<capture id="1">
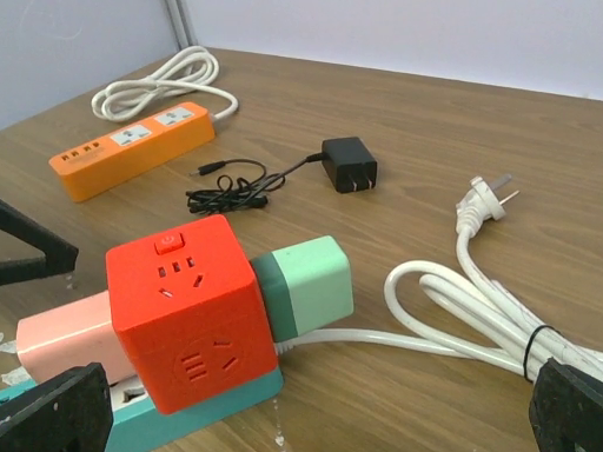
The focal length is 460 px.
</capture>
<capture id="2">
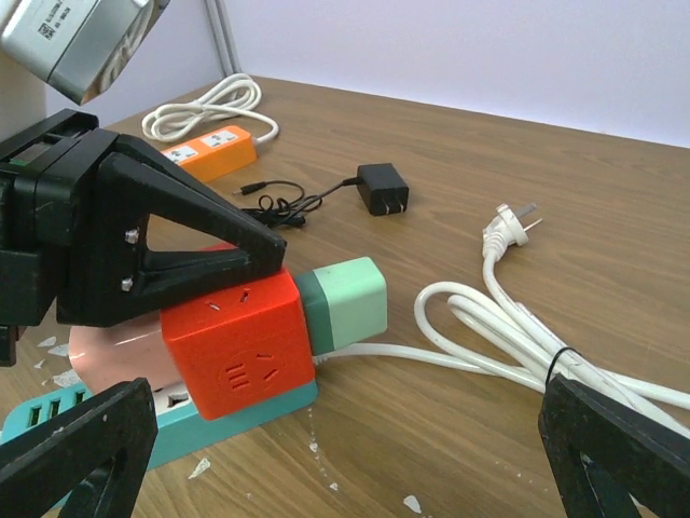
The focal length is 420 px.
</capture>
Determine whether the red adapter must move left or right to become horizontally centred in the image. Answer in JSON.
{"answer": "right"}

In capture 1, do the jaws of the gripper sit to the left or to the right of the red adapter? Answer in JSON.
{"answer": "right"}

